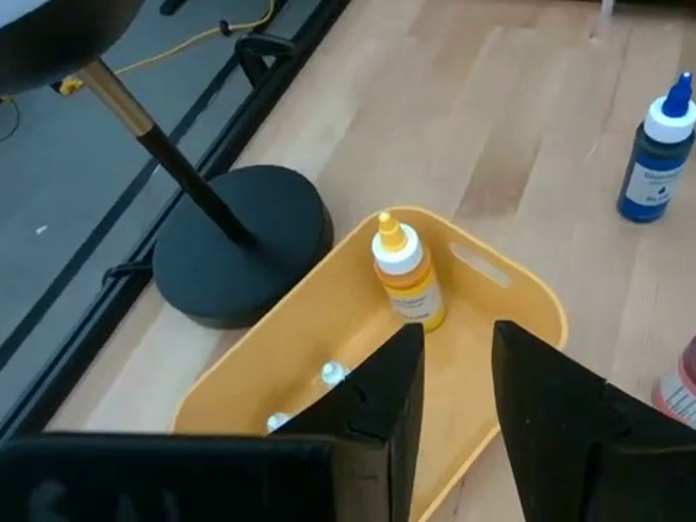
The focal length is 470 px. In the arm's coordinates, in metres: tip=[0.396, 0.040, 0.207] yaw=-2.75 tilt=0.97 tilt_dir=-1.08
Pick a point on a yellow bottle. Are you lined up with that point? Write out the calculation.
Yellow bottle: at (405, 273)
Where the gripper would land, going straight down: (478, 496)
Offset right in the image ≈ -0.029 m
Offset up in the image ≈ 0.104 m
Image right, in the arm's axes = (cos(yaw), sin(yaw)) = (cos(-2.75), sin(-2.75)) = (-0.924, -0.382)
Image up, in the arm's axes = (-sin(yaw), cos(yaw)) = (0.382, -0.924)
Move = offset right × image right + offset up × image up = -0.029 × (-0.924, -0.382) + 0.104 × (0.382, -0.924) = (0.067, -0.085) m
Target = tip + move = (0.396, 0.040) + (0.067, -0.085) = (0.463, -0.045) m
Distance to move = √(0.067² + (-0.085)²) = 0.108 m
Lined up (within 0.02 m)? 0.108 ≥ 0.02, so no
